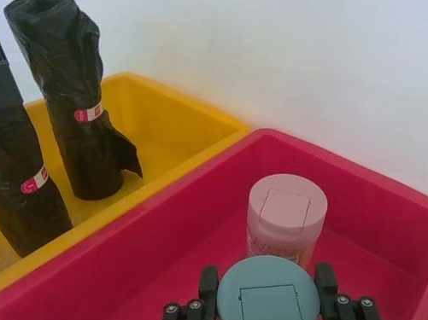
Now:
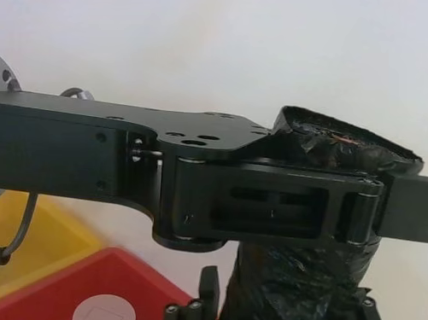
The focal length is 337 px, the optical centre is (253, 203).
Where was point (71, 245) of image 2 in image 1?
[214, 136]
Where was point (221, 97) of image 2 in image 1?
out of view
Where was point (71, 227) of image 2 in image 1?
[210, 113]
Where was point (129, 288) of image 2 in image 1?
hidden
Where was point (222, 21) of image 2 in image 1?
out of view
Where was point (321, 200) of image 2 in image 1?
moved
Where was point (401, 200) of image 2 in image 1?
out of view
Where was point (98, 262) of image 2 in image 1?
[253, 145]
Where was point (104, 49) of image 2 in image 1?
out of view
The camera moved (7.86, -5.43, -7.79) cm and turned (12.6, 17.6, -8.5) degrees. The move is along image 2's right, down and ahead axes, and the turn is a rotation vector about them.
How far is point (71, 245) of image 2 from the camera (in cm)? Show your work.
Match in image 1: (214, 136)
Lens distortion: small
Without the rotation = (214, 136) rotated by (-12.6, -17.6, 8.5) degrees = (110, 195)
Parallax in y = 195 - 245 = -50 px
Pixels from centre = 195 - 203 = -8 px
Depth = (focal length × move down - pixels from centre × move ahead) / parallax = (337 × (-5.43) - (-8) × (-7.79)) / (-50) = (-1829.91 - 62.32) / (-50) = -1892.23 / (-50) = 37.8 cm
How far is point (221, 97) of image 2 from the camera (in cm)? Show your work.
Match in image 1: out of view, so can't triangulate
Depth by eye ≈ 28.2 cm
